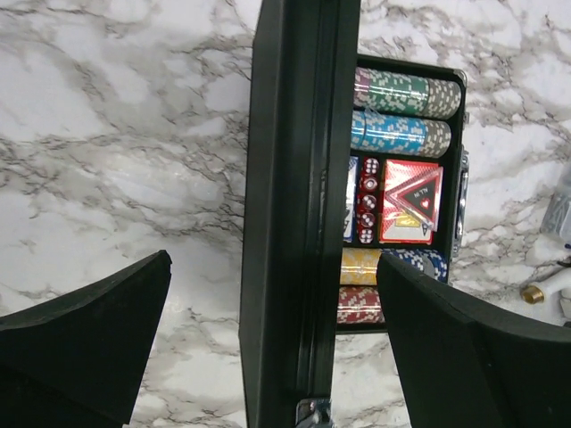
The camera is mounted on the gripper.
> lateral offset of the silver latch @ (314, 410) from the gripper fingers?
1.8 centimetres to the right
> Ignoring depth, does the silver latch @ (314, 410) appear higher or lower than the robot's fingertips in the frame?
lower
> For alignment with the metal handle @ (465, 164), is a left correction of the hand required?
no
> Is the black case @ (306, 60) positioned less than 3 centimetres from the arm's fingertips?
no
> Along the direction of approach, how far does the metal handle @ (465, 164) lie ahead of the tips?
22.4 centimetres
